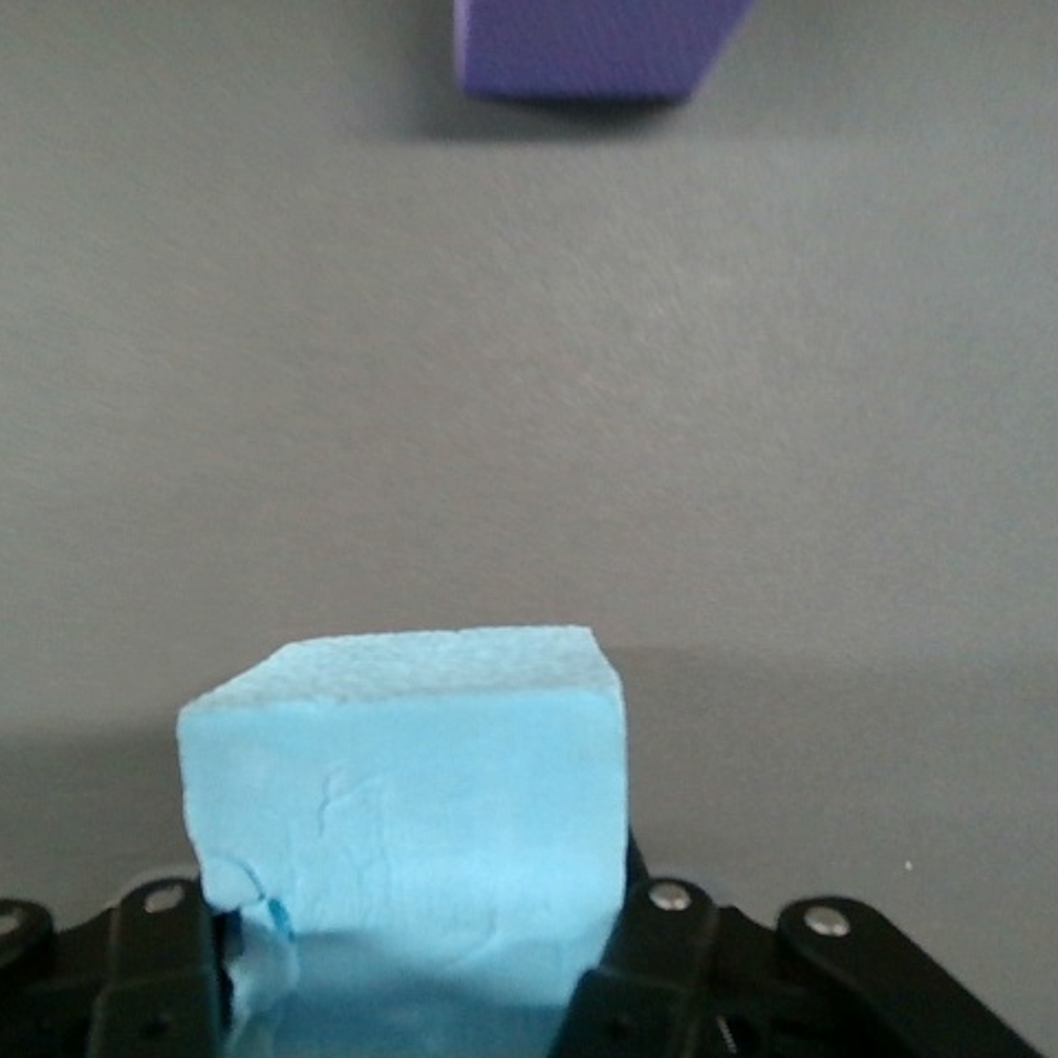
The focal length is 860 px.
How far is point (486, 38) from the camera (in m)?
0.192
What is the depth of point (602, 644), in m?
0.217
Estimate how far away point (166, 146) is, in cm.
20.8
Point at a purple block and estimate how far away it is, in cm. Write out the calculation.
Location: (523, 49)
Opposite edges: (457, 50), (717, 50)
Apparent span = 717 - 457 = 260 px
True span: about 6.1 cm
Depth = focal length * true span / apparent span = 860 * 6.1 / 260 = 20.2 cm
